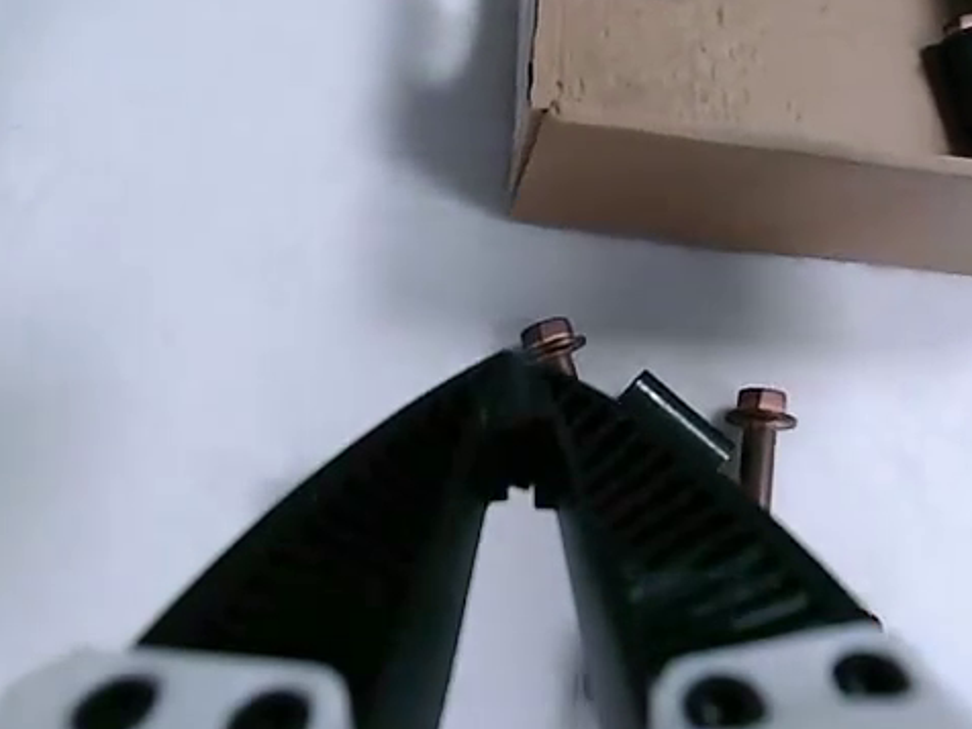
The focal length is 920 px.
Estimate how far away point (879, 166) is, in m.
0.244
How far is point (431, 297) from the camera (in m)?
0.274
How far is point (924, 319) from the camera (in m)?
0.307
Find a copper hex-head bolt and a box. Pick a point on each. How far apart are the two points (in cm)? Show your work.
Copper hex-head bolt: at (548, 342), depth: about 26.5 cm
Box: at (725, 86), depth: about 33.0 cm
Gap in the image plane: about 10.5 cm
Depth gap = 33.0 - 26.5 = 6.5 cm
Straight-line distance = sqrt(gap in the image plane^2 + depth gap^2) = sqrt(10.5^2 + 6.5^2) = 12.3 cm
